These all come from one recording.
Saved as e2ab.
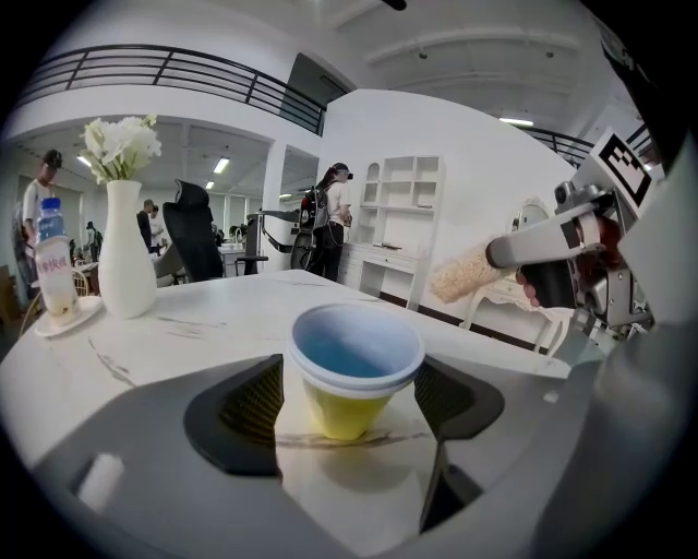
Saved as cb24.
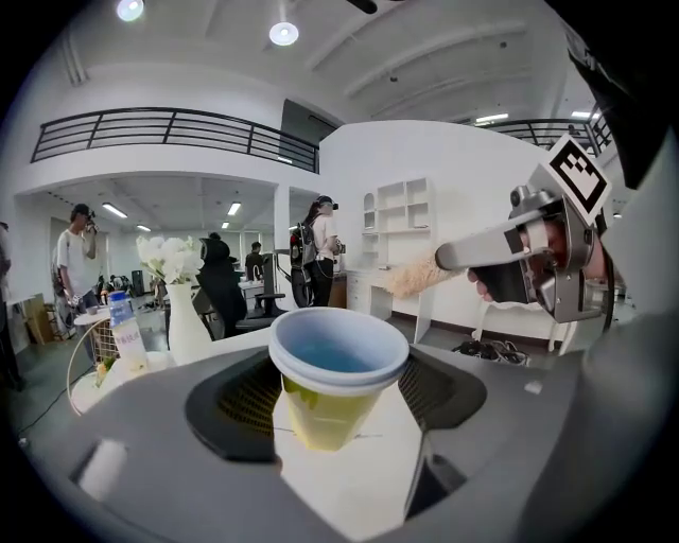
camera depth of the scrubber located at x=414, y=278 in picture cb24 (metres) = 0.16
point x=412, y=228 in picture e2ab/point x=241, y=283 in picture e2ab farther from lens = point x=412, y=228 in picture e2ab
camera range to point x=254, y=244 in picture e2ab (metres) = 1.85
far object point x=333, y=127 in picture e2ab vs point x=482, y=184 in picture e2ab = point x=333, y=127 in picture e2ab
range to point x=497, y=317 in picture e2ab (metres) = 1.46
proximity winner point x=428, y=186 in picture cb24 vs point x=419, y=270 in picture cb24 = point x=419, y=270 in picture cb24
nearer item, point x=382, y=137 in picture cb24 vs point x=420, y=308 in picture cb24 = point x=420, y=308 in picture cb24
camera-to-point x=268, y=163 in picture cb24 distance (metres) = 2.51
